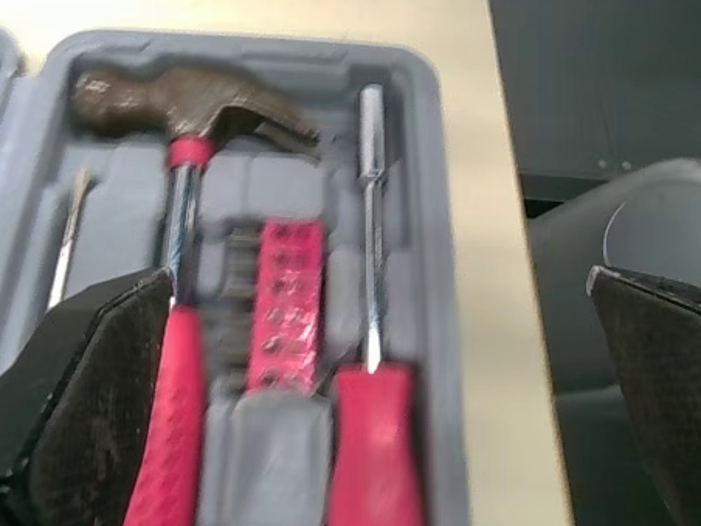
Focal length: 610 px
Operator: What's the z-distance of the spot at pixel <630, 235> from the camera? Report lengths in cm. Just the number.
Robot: 28.3
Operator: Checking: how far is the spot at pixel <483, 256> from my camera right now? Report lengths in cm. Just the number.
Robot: 18.2
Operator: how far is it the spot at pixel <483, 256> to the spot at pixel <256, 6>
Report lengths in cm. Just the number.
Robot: 12.0
